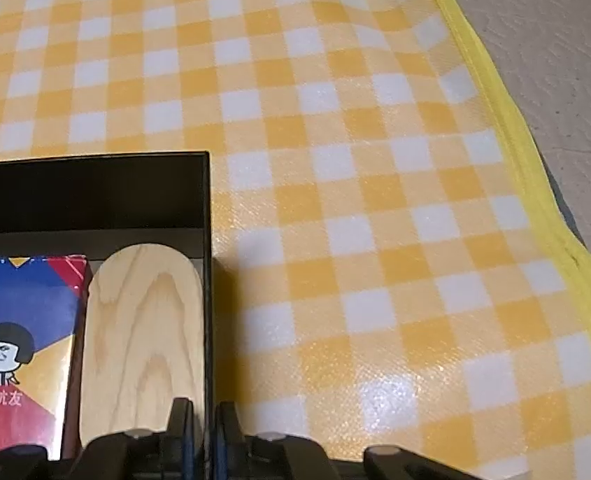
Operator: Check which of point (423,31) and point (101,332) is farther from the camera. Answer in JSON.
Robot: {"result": "point (423,31)"}
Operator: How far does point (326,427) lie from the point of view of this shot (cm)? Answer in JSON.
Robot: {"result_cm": 18.0}
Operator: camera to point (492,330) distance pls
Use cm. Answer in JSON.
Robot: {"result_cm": 19.3}
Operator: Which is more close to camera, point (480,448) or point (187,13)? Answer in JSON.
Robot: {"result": "point (480,448)"}
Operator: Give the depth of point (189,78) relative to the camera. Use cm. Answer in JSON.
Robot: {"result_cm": 26.6}
